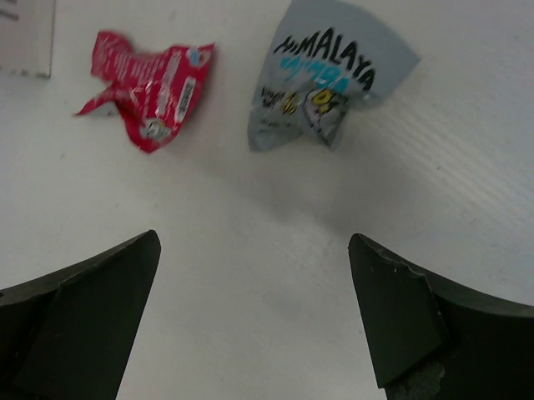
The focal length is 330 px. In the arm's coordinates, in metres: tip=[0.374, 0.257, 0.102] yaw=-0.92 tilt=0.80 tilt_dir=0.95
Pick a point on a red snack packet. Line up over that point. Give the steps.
Red snack packet: pixel (154, 89)
Going straight down, the gripper lands at: (292, 214)
Gap right in the picture ≈ -0.091 m
Gap up in the picture ≈ 0.084 m
Picture right, in the arm's axes = (cos(yaw), sin(yaw)) = (cos(-0.92), sin(-0.92)) = (0.606, -0.796)
Picture up, in the arm's axes = (-sin(yaw), cos(yaw)) = (0.796, 0.606)
Move = gap right × picture right + gap up × picture up = -0.091 × (0.606, -0.796) + 0.084 × (0.796, 0.606) = (0.012, 0.123) m
Target = tip + move = (0.374, 0.257) + (0.012, 0.123) = (0.386, 0.380) m
Length of the move = √(0.012² + 0.123²) = 0.124 m
Lined up to begin with (within 0.02 m)? 0.124 ≥ 0.02, so no
